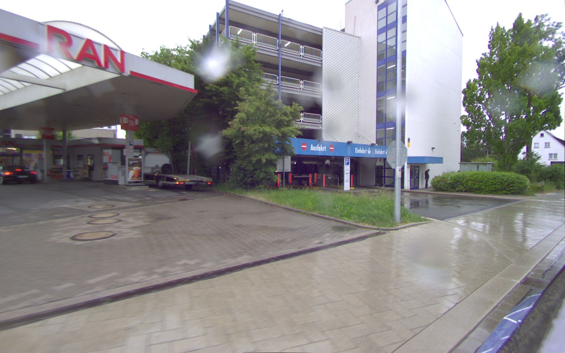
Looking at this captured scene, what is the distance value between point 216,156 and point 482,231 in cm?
1464

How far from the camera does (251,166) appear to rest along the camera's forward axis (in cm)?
1456

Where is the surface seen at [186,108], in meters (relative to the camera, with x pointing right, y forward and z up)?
(-6.55, 20.77, 4.39)

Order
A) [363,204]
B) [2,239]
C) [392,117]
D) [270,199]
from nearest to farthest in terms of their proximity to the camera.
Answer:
[2,239] → [363,204] → [270,199] → [392,117]

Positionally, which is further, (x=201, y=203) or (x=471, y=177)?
(x=471, y=177)

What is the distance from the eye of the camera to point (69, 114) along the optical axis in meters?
20.0

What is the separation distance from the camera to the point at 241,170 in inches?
620

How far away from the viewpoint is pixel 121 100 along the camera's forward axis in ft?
51.0

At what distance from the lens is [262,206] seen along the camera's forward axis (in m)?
10.8

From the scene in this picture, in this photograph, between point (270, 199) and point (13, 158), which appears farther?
point (13, 158)

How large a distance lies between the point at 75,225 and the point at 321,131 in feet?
90.8

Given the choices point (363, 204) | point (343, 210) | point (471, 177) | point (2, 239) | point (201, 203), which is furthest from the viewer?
point (471, 177)

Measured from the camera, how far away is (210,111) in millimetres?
19422

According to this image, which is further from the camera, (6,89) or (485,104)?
(485,104)

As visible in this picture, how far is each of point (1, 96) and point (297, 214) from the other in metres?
20.7

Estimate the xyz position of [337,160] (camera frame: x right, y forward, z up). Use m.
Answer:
(6.11, 30.38, 1.23)

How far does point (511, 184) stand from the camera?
20.3m

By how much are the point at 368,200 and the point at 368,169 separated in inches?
846

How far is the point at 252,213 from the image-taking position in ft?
29.6

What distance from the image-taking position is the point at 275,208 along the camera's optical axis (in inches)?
405

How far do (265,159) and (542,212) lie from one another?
11.5 m

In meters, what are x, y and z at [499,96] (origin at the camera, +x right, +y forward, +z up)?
(18.81, 24.93, 6.29)

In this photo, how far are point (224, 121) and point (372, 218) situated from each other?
12386 millimetres
